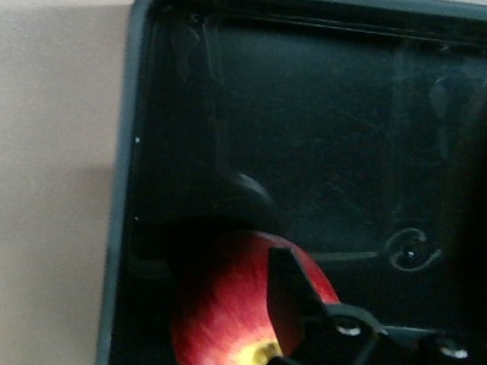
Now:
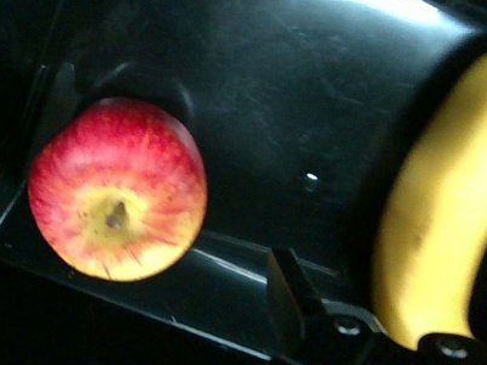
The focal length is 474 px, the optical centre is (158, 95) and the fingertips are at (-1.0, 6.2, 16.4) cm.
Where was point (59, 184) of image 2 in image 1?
[215, 353]
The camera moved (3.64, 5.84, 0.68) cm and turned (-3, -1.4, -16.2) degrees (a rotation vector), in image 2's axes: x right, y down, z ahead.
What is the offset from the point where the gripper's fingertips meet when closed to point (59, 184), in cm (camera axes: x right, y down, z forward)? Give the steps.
In image 1: (215, 353)
Lens distortion: small
With the camera's turn undone = (215, 353) rotated by (3, 1.4, 16.2) degrees = (156, 329)
Disparity in y = 329 - 184 = 145 px
Pixels from centre = 329 - 95 = 234 px
Depth = (focal length * move down - pixels from centre * move ahead) / disparity = (474 * 5.84 - 234 * 0.68) / 145 = (2768.16 - 159.12) / 145 = 2609.04 / 145 = 18.0 cm
Right of the camera = (x - centre x) * depth / focal length = (59 - 158) * 18.0 / 474 = -3.8 cm
Down from the camera = (y - centre y) * depth / focal length = (184 - 95) * 18.0 / 474 = 3.4 cm
Offset = (right, down, depth) - fingertips = (-3.8, 3.4, 18.0) - (-1.0, 6.2, 16.4) = (-2.8, -2.8, 1.6) cm
Would the fingertips close on that exact spot? no
